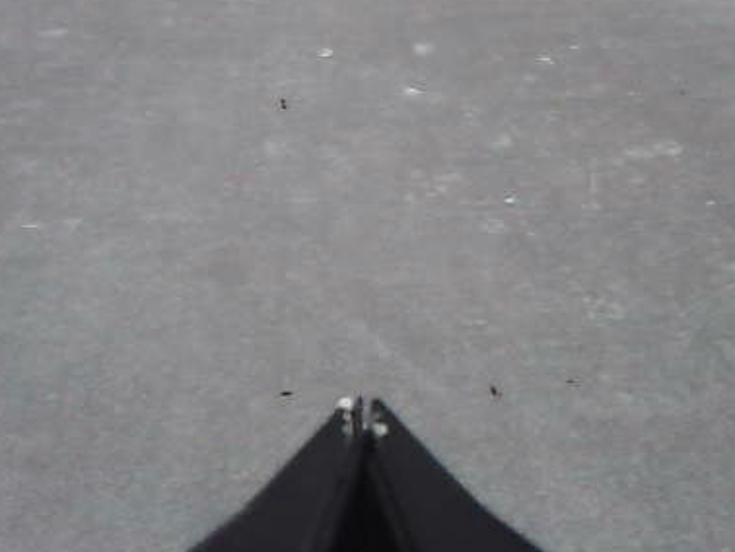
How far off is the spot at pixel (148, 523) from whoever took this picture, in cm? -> 27 cm
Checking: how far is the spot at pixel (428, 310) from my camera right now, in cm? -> 35 cm
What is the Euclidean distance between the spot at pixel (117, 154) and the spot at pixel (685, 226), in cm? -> 29 cm
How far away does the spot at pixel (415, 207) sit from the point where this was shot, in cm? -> 42 cm
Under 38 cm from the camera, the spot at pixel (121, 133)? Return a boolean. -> False
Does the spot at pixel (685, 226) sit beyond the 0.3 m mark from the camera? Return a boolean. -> True
